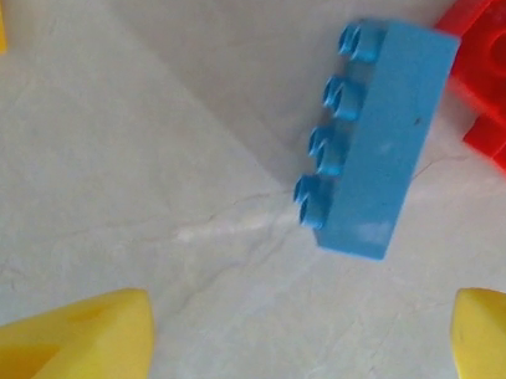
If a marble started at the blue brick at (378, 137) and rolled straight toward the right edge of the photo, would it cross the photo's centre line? no
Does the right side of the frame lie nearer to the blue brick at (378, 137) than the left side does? yes
